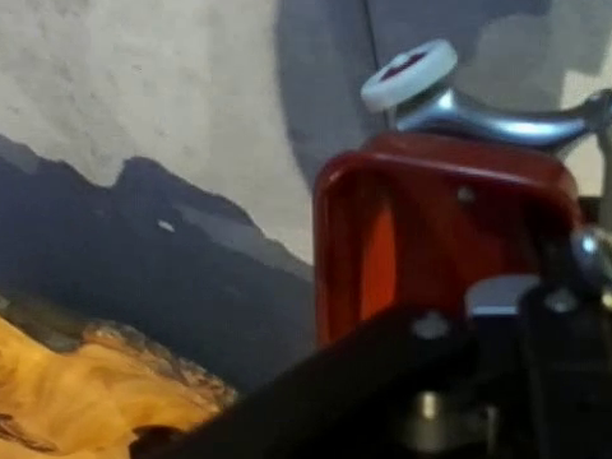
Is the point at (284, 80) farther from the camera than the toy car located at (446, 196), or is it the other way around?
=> It's the point at (284, 80).
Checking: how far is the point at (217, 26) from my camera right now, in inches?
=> 9.4 in or so.
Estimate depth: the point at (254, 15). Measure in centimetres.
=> That's 23.0 cm.
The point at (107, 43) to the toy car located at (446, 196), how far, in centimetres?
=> About 13.8 cm apart.
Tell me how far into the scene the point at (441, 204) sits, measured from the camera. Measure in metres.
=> 0.158 m or so.
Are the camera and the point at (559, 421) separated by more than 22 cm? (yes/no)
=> no
